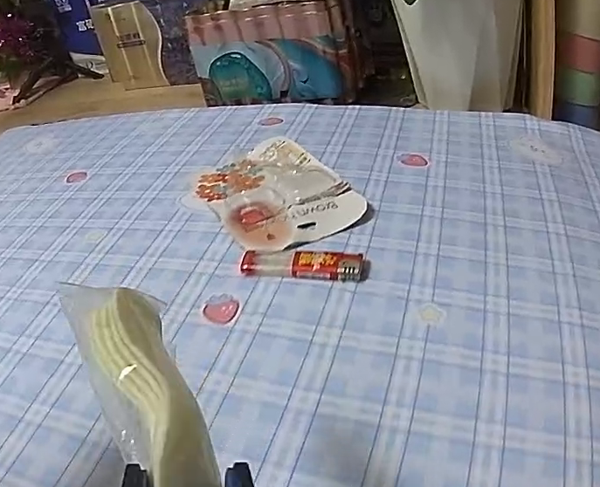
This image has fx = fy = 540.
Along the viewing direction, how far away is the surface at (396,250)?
15.2 inches
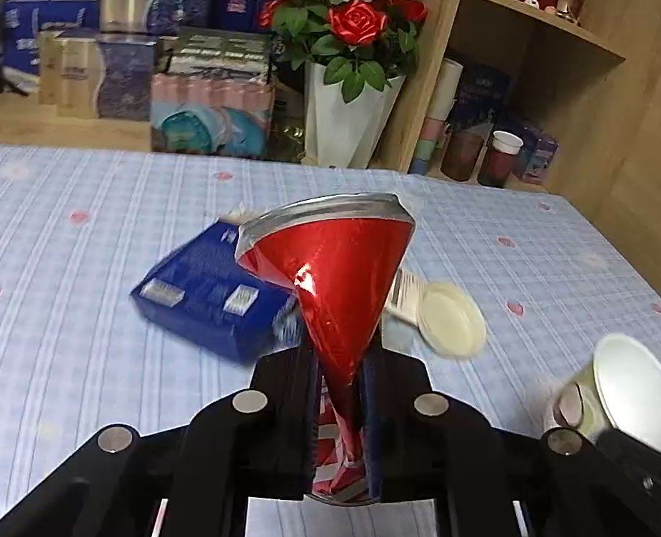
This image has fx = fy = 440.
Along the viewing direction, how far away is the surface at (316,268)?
4.0 inches
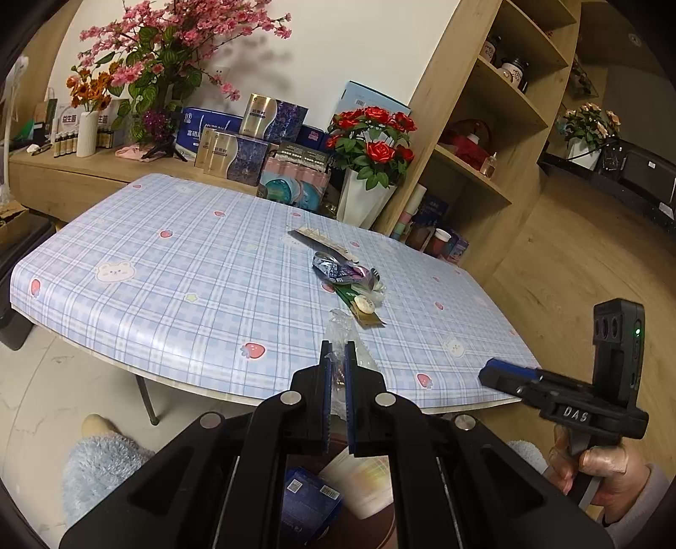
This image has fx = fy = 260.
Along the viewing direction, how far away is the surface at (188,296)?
12.5 inches
